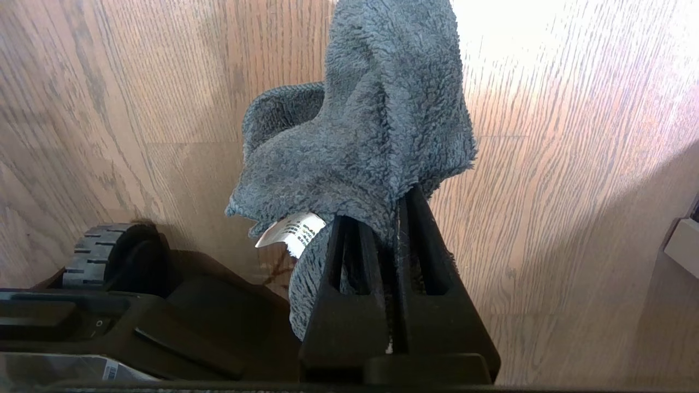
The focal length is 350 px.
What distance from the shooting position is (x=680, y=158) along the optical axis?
0.472 m

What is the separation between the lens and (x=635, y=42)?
0.406 metres

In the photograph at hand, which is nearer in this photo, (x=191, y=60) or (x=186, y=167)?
(x=191, y=60)

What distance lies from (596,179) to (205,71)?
0.535 meters

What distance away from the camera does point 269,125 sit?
0.497 feet

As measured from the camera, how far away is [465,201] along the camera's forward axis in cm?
49.4

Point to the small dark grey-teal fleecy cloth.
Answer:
[371,136]

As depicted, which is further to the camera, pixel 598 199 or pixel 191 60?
pixel 598 199

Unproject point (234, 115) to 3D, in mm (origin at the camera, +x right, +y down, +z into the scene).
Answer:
(-151, -106, 449)

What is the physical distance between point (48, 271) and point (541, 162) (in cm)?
78.0

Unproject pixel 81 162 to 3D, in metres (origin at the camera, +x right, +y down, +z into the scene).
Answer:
(-0.378, -0.051, 0.484)

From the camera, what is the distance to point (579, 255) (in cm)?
53.6

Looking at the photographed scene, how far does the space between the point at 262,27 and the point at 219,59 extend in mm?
66

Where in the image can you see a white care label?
(292, 232)

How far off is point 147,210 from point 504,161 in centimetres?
51.3

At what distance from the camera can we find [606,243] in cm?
52.8

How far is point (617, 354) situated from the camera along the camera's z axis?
2.076 feet

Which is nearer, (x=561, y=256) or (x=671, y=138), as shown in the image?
(x=671, y=138)

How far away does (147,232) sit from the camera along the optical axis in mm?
497
